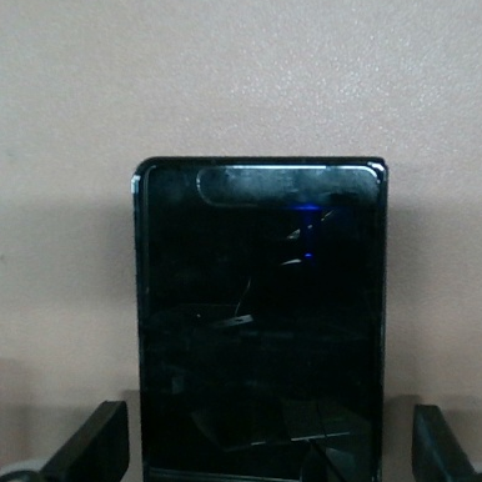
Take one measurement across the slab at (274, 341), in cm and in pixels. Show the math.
Actual span ≈ 6.9 cm
Opposite edges: (139, 341), (383, 341)
Span in the image = 383 - 139 = 244 px
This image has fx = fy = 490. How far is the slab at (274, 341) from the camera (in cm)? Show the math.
Distance = focal length × actual span / span in the image = 490 × 6.9 / 244 = 13.9 cm
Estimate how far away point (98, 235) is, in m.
0.146
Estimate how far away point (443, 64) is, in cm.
13.7
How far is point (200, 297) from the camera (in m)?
0.134
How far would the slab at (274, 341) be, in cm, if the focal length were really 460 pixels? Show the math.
Distance = focal length × actual span / span in the image = 460 × 6.9 / 244 = 13.0 cm
